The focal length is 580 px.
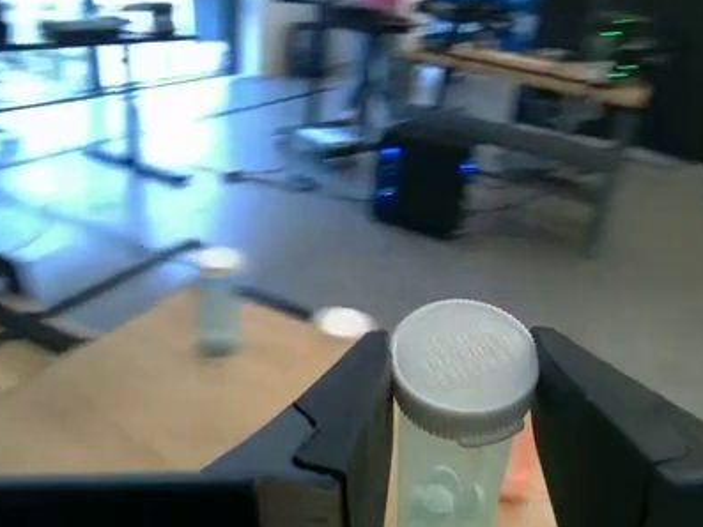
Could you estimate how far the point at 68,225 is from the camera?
2.69 metres

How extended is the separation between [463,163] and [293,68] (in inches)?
112.85

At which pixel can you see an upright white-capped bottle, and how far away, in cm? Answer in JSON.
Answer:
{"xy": [463, 361], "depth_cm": 9.9}

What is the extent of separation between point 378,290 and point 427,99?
1.63 m

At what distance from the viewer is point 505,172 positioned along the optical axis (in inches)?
129.30

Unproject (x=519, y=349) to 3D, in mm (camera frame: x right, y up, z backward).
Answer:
(30, -15, -99)

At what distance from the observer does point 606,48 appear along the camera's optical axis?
8.954ft

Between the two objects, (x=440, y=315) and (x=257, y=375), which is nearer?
(x=440, y=315)

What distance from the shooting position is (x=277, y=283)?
2414mm

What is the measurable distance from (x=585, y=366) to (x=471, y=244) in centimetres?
287.3

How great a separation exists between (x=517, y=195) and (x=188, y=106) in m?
2.63

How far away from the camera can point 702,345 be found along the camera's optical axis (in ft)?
7.26

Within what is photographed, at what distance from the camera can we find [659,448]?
0.195 ft

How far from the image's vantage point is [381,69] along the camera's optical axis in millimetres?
3480

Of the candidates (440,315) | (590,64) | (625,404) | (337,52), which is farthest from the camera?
(337,52)

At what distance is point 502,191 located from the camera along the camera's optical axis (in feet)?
10.85

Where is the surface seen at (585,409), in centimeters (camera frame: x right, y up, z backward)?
(3.0, -1.9, -7.2)

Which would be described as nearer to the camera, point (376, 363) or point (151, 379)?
point (376, 363)
